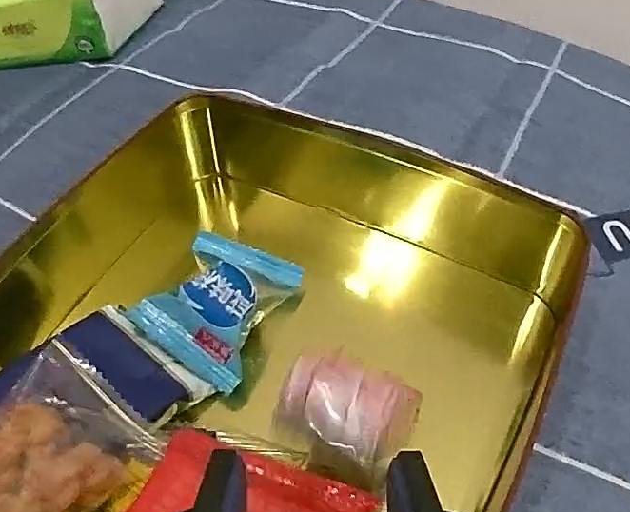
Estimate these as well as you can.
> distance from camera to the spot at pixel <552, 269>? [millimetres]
206 millimetres
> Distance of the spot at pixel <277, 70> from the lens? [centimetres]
34.3 centimetres
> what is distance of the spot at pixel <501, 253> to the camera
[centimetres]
21.9 centimetres
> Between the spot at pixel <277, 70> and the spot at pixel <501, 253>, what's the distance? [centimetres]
19.1 centimetres
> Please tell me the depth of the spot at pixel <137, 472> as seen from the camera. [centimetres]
14.9 centimetres
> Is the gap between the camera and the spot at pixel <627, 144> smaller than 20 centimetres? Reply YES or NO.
NO
